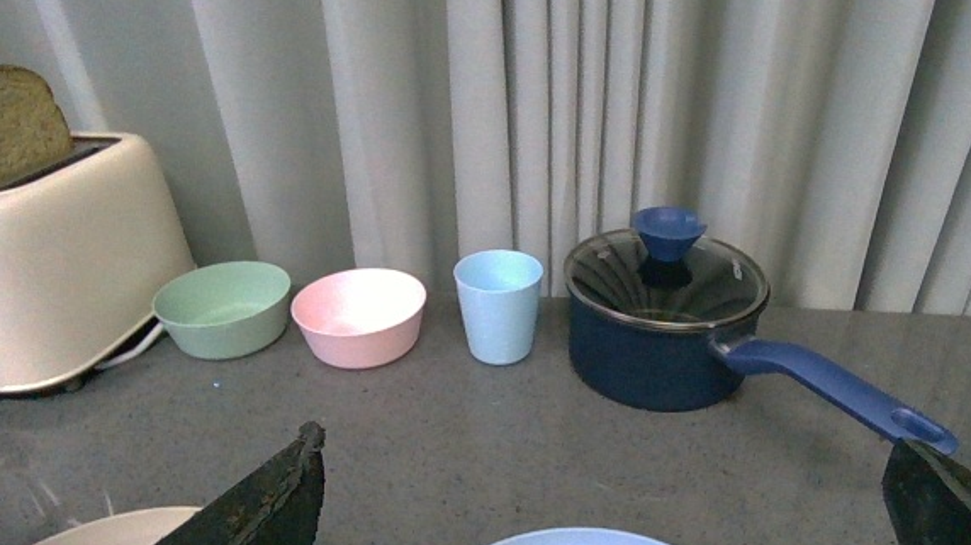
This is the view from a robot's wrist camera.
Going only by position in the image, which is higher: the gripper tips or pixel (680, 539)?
The gripper tips are higher in the image.
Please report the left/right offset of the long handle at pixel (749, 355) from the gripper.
The lateral offset of the long handle at pixel (749, 355) from the gripper fingertips is 13.3 centimeters right.
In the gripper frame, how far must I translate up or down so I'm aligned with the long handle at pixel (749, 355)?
The gripper's vertical error to the long handle at pixel (749, 355), expressed in its own frame, is 19.4 centimeters down.
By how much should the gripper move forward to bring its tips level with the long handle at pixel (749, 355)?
The along-axis distance from the fingertips to the long handle at pixel (749, 355) works out to 31.1 centimeters.
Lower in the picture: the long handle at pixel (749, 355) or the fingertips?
In the picture, the fingertips appear lower than the long handle at pixel (749, 355).
